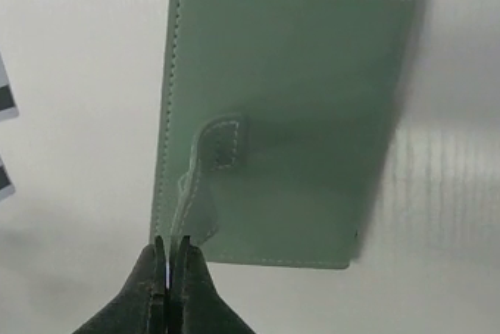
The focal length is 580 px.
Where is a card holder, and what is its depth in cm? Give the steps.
Position in the image: (288, 50)
Edge pixels: (162, 100), (389, 135)
Apparent size = √((389 − 162)² + (135 − 100)²) = 230 px
Actual size ≈ 7.8 cm
Depth = focal length × actual size ÷ apparent size = 580 × 7.8 ÷ 230 = 19.7 cm
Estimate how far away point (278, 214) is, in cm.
20.5
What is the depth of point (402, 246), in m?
0.21
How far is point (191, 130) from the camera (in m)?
0.19
